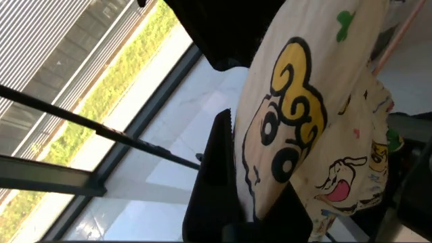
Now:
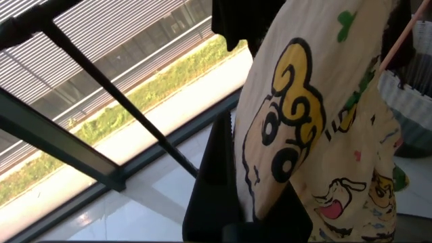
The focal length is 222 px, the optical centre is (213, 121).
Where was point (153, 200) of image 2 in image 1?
[138, 191]
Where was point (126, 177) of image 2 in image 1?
[103, 179]
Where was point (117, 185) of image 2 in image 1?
[98, 191]
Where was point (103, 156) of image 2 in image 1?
[69, 168]
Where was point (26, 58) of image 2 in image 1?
out of view
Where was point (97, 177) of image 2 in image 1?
[70, 190]
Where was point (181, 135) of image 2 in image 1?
[143, 119]
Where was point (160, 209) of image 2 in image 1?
[147, 197]
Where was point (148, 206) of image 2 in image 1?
[135, 198]
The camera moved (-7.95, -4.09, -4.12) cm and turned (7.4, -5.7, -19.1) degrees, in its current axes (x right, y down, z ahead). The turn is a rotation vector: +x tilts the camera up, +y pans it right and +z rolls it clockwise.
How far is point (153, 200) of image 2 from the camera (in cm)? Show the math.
In image 1: (138, 191)
Lens distortion: small
Corrected for the turn = (138, 191) rotated by (-7.4, 5.7, 19.1) degrees = (135, 195)
Shift in x = 135 − 153 = -18 px
Pixels from centre = 135 − 213 = -78 px
Depth = (focal length × move right − pixels from centre × move ahead) / shift = (222 × (-7.95) − (-78) × (-4.12)) / (-18) = (-1764.9 − 321.36) / (-18) = -2086.26 / (-18) = 115.9 cm
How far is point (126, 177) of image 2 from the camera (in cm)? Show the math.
In image 1: (103, 179)
Lens distortion: small
Corrected for the turn = (103, 179) rotated by (-7.4, 5.7, 19.1) degrees = (109, 171)
Shift in x = 109 − 126 = -17 px
Pixels from centre = 109 − 213 = -104 px
Depth = (focal length × move right − pixels from centre × move ahead) / shift = (222 × (-7.95) − (-104) × (-4.12)) / (-17) = (-1764.9 − 428.48) / (-17) = -2193.38 / (-17) = 129.0 cm
